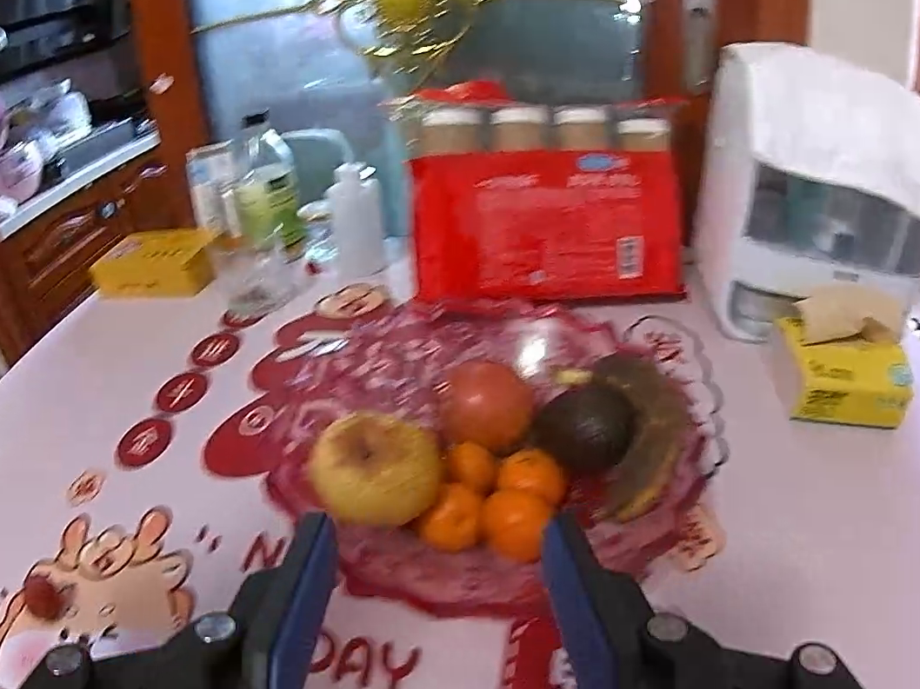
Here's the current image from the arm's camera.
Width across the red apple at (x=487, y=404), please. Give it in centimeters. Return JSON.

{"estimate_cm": 6.5}

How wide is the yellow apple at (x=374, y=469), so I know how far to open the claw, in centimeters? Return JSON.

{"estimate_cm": 7.5}

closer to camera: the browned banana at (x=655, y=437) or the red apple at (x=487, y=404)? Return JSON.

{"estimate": "browned banana"}

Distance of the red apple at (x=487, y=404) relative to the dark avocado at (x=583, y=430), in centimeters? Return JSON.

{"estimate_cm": 6.8}

